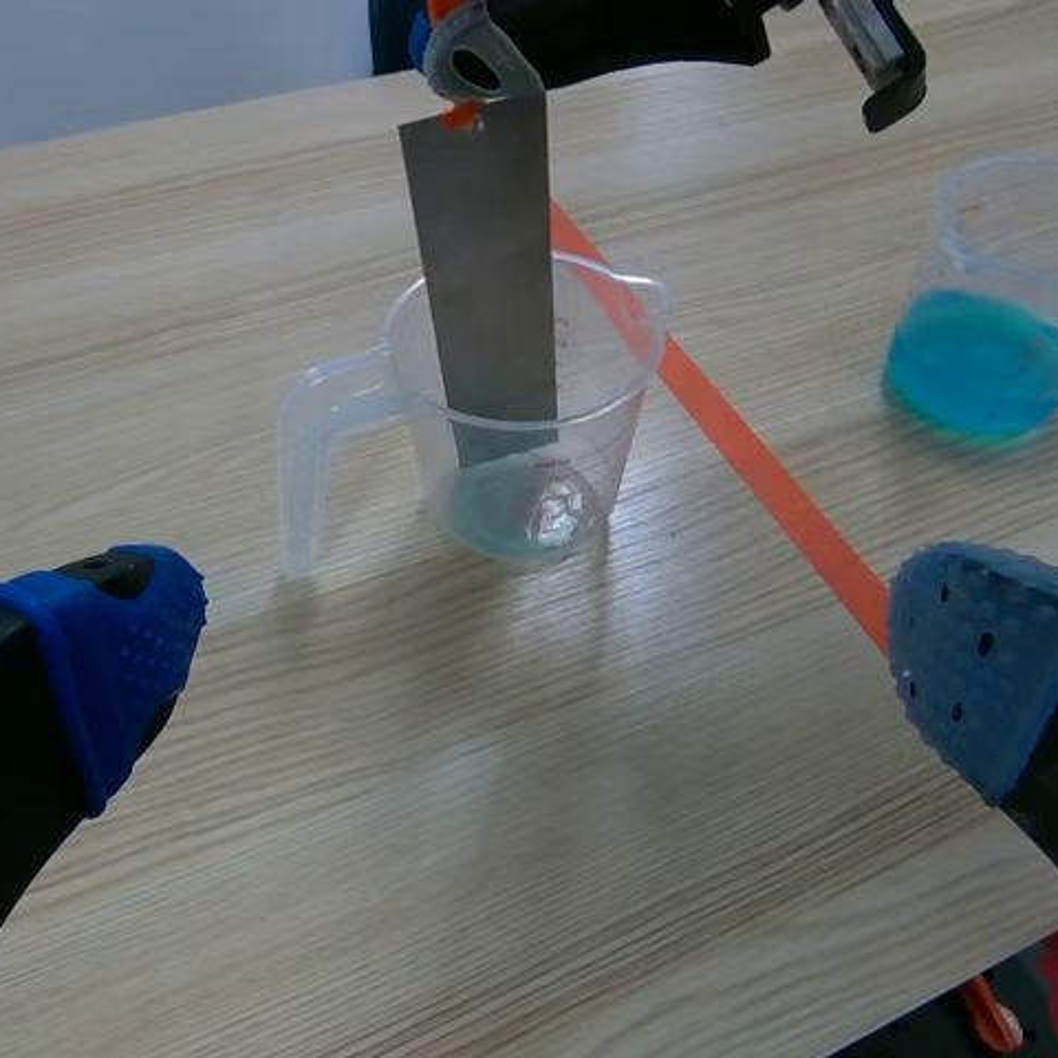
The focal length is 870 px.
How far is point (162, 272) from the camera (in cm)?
46.6
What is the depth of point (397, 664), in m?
0.323
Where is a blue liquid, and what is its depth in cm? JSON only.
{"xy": [979, 364], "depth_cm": 35.6}
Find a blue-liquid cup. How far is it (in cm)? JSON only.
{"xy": [1052, 254], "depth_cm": 37.6}
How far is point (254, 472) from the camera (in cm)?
38.0
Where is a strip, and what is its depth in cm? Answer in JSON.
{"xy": [840, 567], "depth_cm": 34.3}
